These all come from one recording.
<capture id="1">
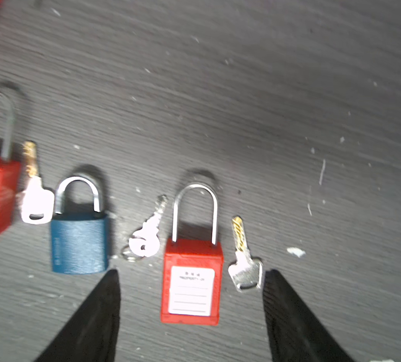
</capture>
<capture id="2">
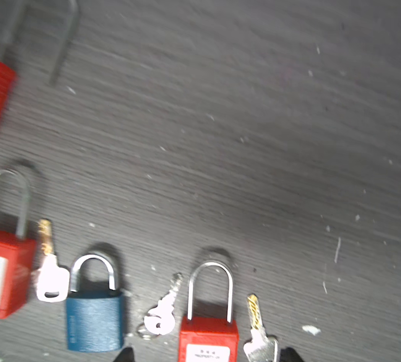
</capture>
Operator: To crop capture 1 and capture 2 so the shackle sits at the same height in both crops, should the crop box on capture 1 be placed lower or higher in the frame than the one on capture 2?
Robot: higher
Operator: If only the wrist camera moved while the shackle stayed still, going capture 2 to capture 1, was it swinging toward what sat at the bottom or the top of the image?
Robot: the bottom
